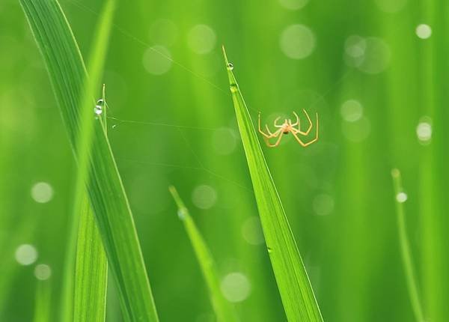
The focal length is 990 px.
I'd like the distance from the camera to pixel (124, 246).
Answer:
Somewhere near 6.3 in.
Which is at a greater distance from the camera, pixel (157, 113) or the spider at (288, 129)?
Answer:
Pixel (157, 113) is the more distant one.
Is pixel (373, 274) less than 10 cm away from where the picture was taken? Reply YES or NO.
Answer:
NO
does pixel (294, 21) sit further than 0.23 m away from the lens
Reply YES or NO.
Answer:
YES
